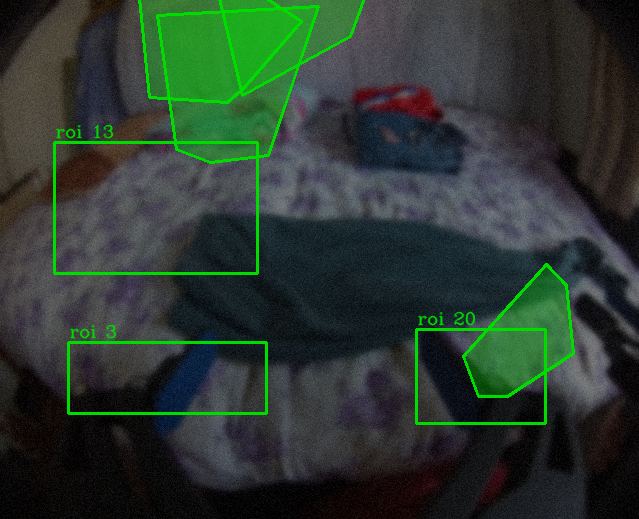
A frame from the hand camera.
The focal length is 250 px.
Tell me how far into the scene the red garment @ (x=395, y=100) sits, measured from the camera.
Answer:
Roughly 502 millimetres.
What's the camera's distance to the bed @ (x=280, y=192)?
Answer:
Roughly 324 millimetres.
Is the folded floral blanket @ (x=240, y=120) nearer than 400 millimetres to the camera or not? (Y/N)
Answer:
N.
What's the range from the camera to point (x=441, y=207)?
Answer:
Roughly 325 millimetres.
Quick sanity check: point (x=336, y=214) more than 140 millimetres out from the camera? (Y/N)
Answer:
Y.
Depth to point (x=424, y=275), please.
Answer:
Roughly 207 millimetres.
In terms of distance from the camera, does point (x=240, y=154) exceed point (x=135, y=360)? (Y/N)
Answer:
Y.
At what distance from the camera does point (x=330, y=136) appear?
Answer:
Roughly 612 millimetres.
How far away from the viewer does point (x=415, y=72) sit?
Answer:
Roughly 618 millimetres.
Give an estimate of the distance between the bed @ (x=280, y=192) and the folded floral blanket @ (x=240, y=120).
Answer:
Roughly 324 millimetres.
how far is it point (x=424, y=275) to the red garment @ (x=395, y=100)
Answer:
Roughly 527 millimetres.
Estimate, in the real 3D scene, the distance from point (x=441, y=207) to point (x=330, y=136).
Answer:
Roughly 417 millimetres.
